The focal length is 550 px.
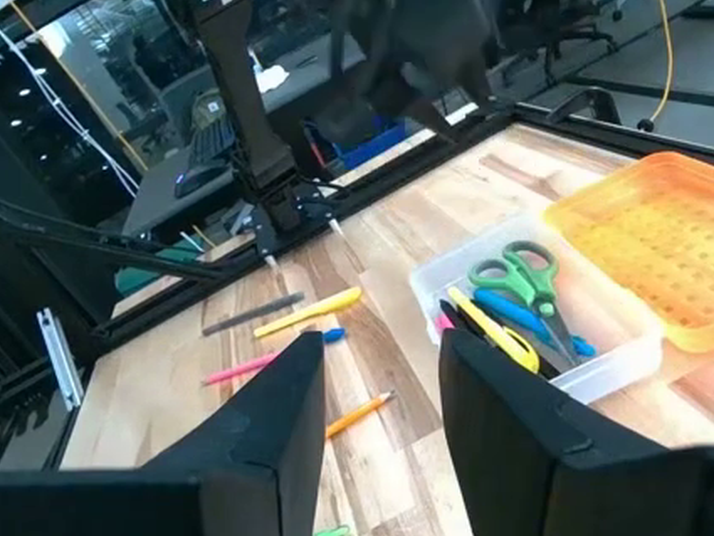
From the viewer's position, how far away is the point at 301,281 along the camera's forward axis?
0.70 m

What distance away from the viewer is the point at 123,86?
327.5cm

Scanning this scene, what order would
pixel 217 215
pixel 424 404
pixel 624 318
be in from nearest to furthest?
pixel 624 318 → pixel 424 404 → pixel 217 215

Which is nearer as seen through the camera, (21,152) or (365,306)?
(365,306)

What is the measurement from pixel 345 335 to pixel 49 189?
3.23m

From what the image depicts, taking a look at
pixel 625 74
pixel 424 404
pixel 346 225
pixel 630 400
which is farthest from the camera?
pixel 625 74

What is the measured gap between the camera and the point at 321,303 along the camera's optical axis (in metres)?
0.61

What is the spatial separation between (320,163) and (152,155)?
2.76 m

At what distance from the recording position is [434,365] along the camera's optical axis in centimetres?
46.5

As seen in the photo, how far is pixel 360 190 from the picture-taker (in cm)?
82.0

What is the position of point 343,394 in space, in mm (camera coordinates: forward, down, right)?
(487, 112, -13)

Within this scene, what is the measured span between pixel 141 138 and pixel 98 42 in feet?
2.00

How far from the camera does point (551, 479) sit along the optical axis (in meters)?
0.06

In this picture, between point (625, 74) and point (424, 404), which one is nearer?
point (424, 404)

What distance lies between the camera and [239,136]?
0.68 metres

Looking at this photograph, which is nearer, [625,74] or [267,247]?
[267,247]

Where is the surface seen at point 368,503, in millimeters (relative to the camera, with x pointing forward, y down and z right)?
(380, 163, 8)

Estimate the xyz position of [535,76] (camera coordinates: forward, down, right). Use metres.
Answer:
(3.452, -1.210, 1.119)

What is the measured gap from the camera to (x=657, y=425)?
0.34 metres

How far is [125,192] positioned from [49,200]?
0.59m

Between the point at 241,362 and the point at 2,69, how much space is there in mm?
3343

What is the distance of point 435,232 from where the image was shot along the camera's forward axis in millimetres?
646

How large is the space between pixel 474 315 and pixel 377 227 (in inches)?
11.29
